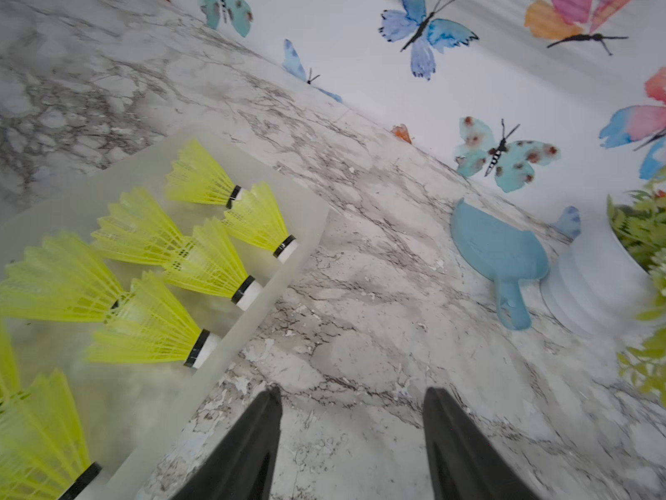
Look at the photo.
Query: Estimate the true distance between the surface at <371, 191> and the surface at <455, 164>. Report lengths in inches.
Result: The real-world distance between the surface at <371, 191> and the surface at <455, 164> is approximately 7.4in.
Query: Is the surface at <455, 164> located more distant from the camera compared to the surface at <636, 73>?
Result: yes
Query: Is it more than 40in from the camera to the surface at <353, 177>?
Result: no
Query: Length of the straight line joining the surface at <387, 306> and the surface at <142, 81> (inches)?
Result: A straight line from the surface at <387, 306> to the surface at <142, 81> would be 17.1in long.
